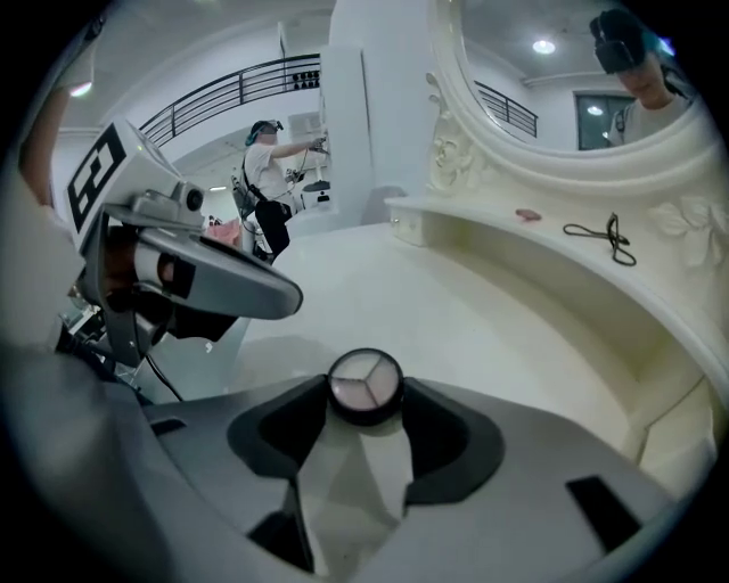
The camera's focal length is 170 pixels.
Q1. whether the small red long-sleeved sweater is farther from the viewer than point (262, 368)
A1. small red long-sleeved sweater not found

Q2. What's the camera's distance to point (471, 380), in mm? Digits only.
A2. 106

Q3. How far is point (327, 376) from where the picture was taken, in mm? Digits only.
A3. 100

